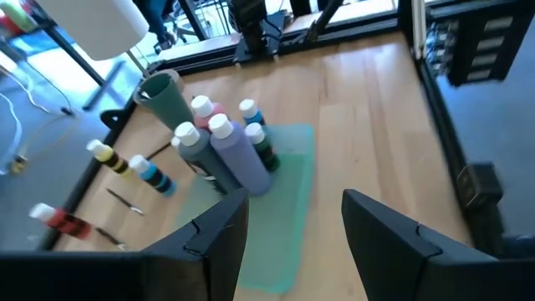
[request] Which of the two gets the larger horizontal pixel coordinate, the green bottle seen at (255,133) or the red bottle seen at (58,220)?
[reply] the green bottle
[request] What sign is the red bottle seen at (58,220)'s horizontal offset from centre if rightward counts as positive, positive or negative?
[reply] negative
